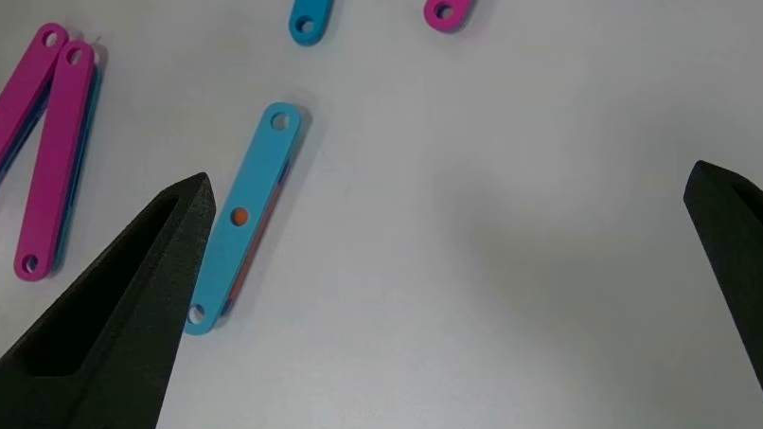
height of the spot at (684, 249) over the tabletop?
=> 0.0 cm
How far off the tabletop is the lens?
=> 28.5 cm
